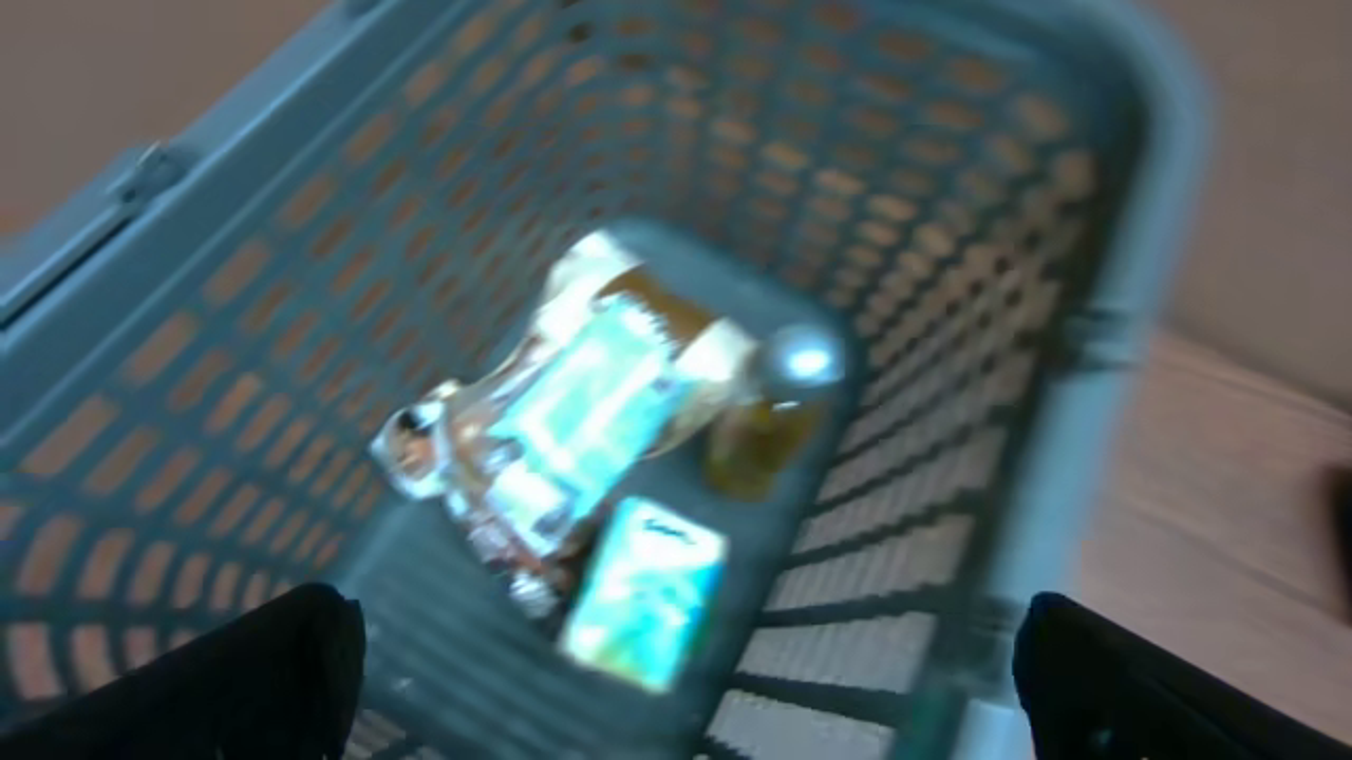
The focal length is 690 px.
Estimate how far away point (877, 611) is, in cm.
25.0
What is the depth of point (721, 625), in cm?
40.4
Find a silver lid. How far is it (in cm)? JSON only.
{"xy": [786, 381], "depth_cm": 29.9}
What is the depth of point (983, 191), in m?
0.343
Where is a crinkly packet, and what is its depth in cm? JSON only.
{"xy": [554, 412], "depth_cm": 38.6}
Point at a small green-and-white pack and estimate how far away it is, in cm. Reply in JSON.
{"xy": [645, 592], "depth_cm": 30.2}
